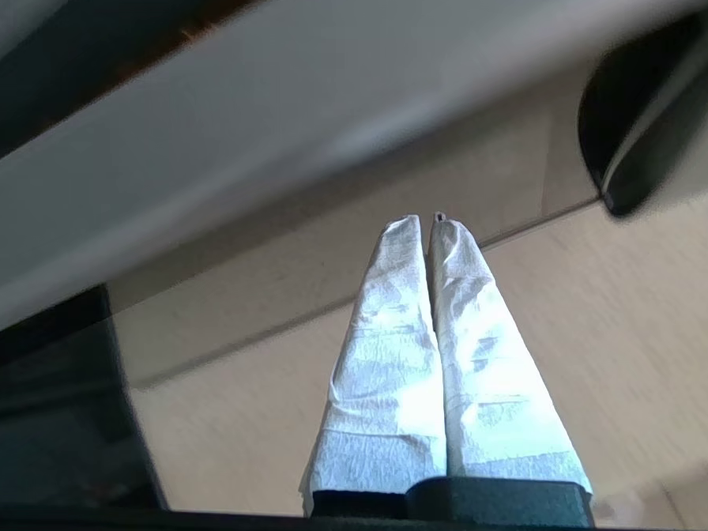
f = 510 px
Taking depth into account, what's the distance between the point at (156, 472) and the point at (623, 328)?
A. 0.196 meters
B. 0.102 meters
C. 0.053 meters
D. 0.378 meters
D. 0.378 meters
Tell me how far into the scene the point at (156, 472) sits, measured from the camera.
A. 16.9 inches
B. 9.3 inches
A. 16.9 inches
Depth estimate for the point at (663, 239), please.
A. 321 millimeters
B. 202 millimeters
A. 321 millimeters
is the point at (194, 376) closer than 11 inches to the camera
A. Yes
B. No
B. No
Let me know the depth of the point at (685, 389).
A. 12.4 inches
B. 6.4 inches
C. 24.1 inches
A. 12.4 inches
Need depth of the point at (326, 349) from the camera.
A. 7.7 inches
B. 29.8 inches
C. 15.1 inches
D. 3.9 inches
C. 15.1 inches
